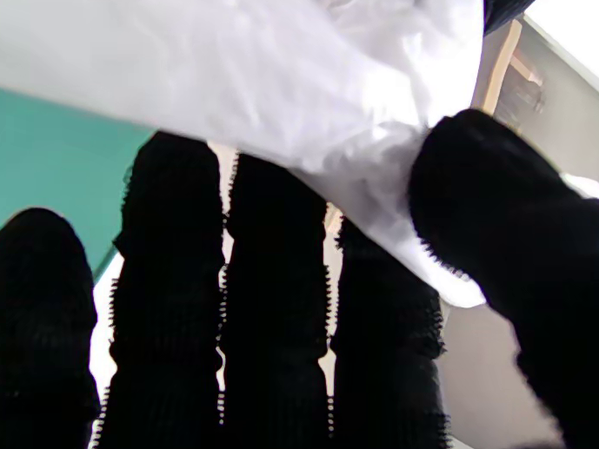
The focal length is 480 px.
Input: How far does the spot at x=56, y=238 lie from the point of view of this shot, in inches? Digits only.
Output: 3.7
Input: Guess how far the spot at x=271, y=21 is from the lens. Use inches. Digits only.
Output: 3.1
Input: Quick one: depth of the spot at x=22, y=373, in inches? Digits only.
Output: 3.5
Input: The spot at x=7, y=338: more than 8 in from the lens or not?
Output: No
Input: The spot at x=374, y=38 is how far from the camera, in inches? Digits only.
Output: 3.6
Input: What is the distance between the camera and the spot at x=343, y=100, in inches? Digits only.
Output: 3.3
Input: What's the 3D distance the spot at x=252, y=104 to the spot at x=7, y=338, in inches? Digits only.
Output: 2.6
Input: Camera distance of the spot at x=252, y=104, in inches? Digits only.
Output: 3.2
